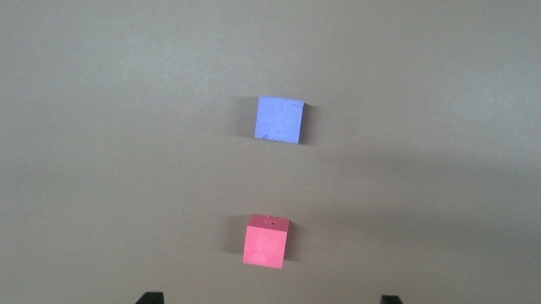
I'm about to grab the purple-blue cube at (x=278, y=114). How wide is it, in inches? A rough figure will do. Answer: 2 in.
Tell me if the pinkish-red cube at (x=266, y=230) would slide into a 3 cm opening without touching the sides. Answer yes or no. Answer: No.
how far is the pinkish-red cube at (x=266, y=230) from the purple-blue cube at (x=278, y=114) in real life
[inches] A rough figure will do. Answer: 7 in.
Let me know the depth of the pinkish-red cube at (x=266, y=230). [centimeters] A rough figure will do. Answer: 54 cm.
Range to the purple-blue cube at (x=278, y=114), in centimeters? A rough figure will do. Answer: 50 cm.
